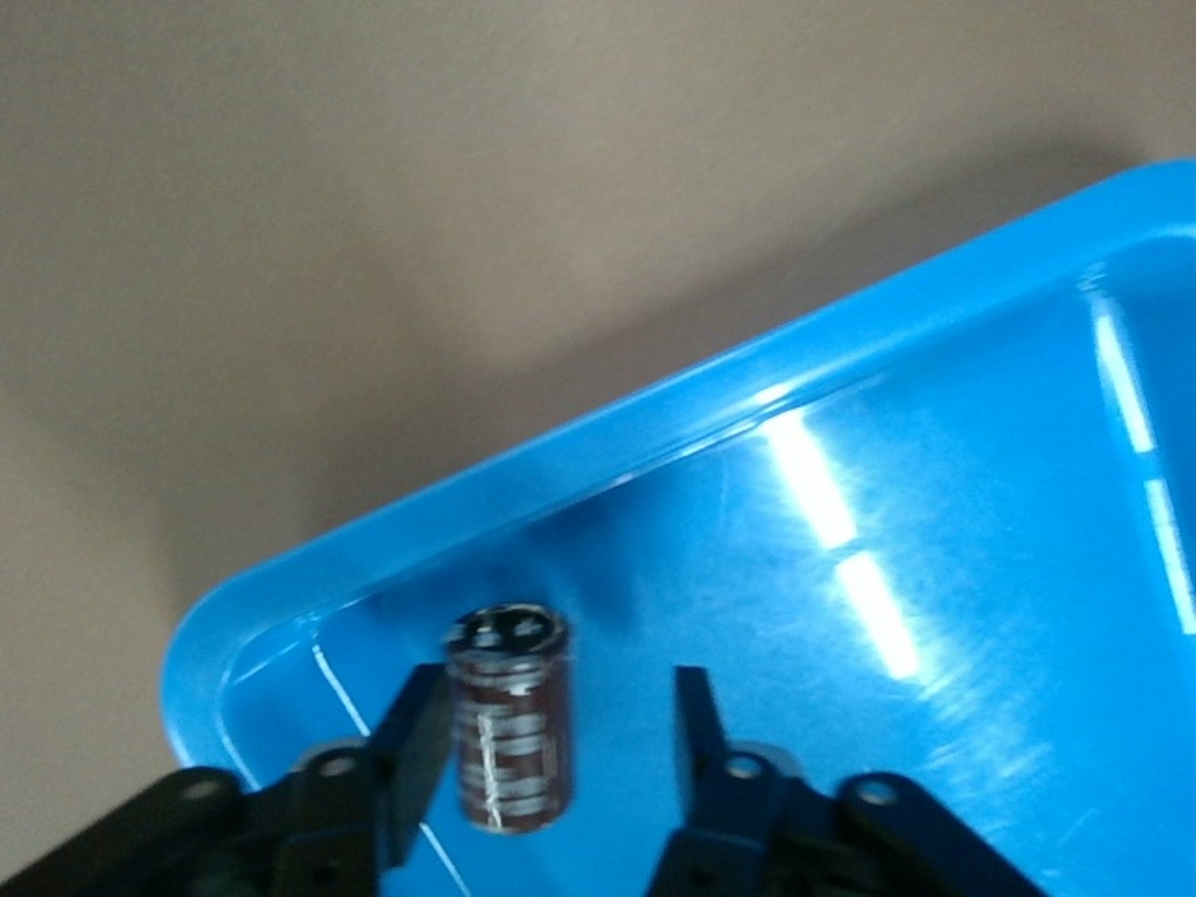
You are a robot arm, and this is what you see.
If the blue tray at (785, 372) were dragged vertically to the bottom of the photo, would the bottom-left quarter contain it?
No
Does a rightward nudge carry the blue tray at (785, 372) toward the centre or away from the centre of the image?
Away from the centre
